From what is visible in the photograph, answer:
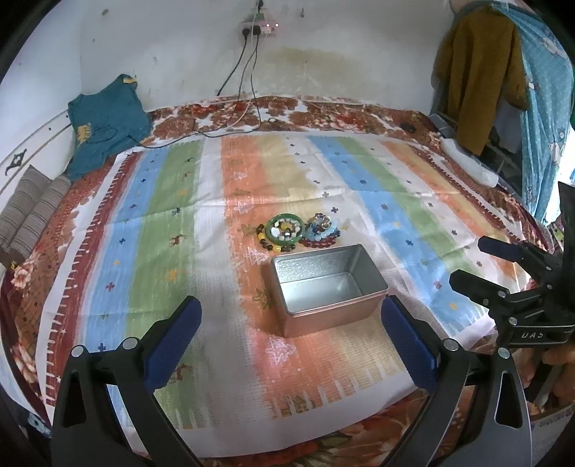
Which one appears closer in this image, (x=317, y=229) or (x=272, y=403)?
(x=272, y=403)

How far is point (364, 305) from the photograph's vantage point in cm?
27.0

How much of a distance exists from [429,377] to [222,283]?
30.6 centimetres

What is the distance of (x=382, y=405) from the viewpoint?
197mm

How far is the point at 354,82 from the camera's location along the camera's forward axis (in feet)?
3.165

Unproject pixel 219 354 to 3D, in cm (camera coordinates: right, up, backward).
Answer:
(-9.1, -15.0, -24.2)

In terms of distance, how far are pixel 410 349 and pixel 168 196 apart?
1.751ft

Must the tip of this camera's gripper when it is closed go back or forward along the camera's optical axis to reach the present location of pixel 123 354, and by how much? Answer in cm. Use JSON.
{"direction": "back", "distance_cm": 7.4}

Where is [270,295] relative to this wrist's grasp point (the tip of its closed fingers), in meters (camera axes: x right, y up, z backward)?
(-0.031, -0.053, -0.190)

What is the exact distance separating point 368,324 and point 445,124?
4.586 ft

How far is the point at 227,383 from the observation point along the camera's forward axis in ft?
0.705

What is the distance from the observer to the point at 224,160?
58.5 cm

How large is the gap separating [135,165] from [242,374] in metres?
0.676

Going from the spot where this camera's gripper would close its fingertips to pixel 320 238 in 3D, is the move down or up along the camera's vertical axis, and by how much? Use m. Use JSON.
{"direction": "up", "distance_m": 0.032}

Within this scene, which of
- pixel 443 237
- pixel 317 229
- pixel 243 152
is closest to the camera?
pixel 317 229

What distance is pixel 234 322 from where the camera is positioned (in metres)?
0.276

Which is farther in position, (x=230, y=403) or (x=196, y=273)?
(x=196, y=273)

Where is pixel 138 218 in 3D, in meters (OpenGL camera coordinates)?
(-0.337, 0.041, -0.400)

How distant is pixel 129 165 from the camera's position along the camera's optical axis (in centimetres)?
55.0

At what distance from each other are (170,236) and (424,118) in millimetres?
1418

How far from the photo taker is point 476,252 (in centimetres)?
43.1

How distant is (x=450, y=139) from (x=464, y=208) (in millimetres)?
640

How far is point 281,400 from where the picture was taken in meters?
0.207

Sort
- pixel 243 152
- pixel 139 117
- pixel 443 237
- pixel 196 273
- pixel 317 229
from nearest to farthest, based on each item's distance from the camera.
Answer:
pixel 196 273 < pixel 317 229 < pixel 443 237 < pixel 243 152 < pixel 139 117

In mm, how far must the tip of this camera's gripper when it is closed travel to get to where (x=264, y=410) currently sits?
179

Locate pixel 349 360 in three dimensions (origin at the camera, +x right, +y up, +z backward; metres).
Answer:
(0.077, -0.162, -0.251)

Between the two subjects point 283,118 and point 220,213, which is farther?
point 283,118
